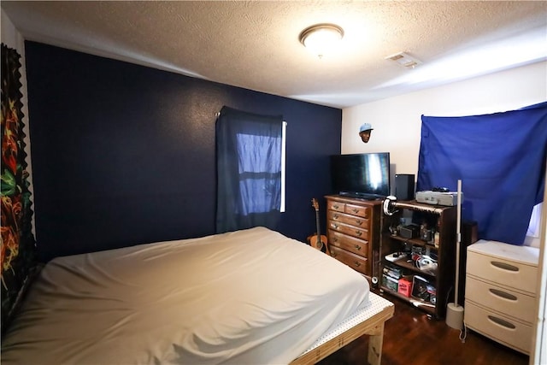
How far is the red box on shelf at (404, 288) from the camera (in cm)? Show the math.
Opposite edges: (405, 277), (405, 296)
Real span ≈ 20.0 cm
Span in the image = 296 − 277 = 19 px
Focal length ≈ 230 px
Distance = focal length × real span ÷ span in the image = 230 × 20.0 ÷ 19 = 242.1 cm
